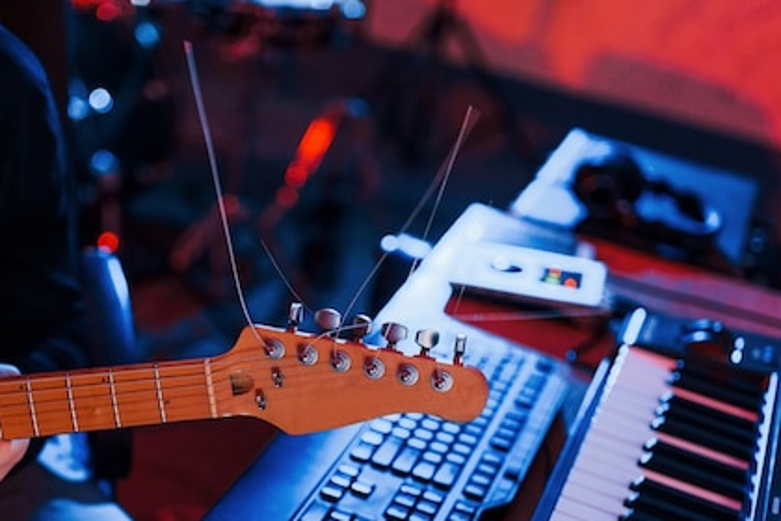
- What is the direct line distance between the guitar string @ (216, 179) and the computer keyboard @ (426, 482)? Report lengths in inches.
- It comes to 10.9 inches.
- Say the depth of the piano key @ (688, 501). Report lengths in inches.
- Approximately 47.2 inches.
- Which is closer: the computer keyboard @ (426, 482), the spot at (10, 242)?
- Pretty sure it's the computer keyboard @ (426, 482).
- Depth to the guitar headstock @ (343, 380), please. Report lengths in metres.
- Depth: 1.112 metres.
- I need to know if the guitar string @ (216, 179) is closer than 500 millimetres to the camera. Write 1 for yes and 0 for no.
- 0
